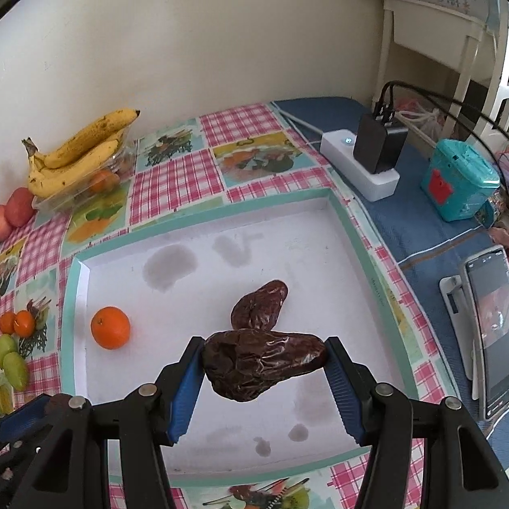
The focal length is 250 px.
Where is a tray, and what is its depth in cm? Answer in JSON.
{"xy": [179, 275], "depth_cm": 23.3}
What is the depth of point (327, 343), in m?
0.110
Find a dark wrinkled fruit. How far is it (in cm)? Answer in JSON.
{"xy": [244, 363], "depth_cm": 9.9}
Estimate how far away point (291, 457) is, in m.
0.158
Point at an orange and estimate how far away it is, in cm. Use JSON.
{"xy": [109, 324], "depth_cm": 18.2}
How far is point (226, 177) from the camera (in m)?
0.285
